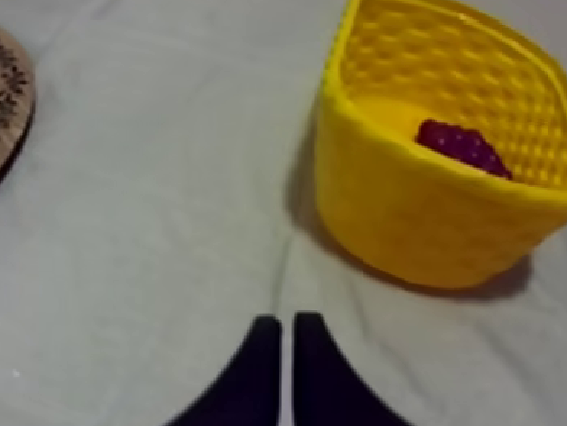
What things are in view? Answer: A yellow basket, a bumpy purple object, part of a round brown patterned item, a pale cloth-like surface and two dark gripper fingers.
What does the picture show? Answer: A gripper's dark fingers point toward a pale cloth-like surface holding a yellow basket with a bumpy purple object inside, and part of a round patterned item shows at the left edge.
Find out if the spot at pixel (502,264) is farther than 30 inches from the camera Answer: No
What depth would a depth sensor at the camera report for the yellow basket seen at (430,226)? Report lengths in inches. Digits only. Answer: 11.6
